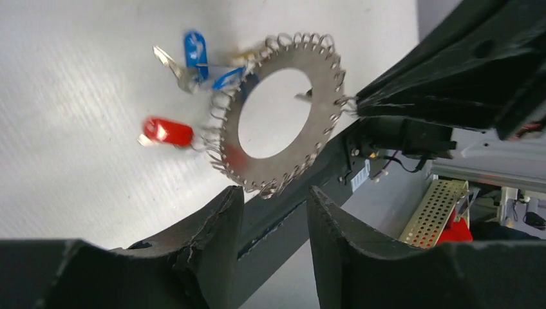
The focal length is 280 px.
Is the width of the red tag located at (165, 131) over 0.42 inches? Yes
The blue tag located at (194, 40) is the goal: which vertical direction on screen gets the red tag located at (165, 131) there? up
